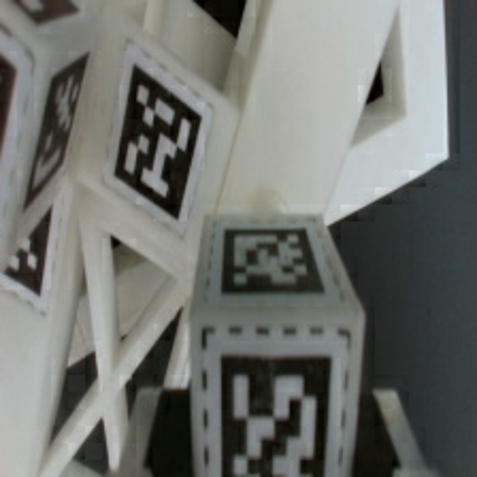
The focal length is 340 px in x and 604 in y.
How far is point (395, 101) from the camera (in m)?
0.177
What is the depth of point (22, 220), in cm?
7.7
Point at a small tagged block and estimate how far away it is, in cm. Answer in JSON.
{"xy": [277, 320], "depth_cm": 5.8}
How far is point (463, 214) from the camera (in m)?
0.212
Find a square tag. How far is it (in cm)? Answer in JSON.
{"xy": [160, 126], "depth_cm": 9.9}
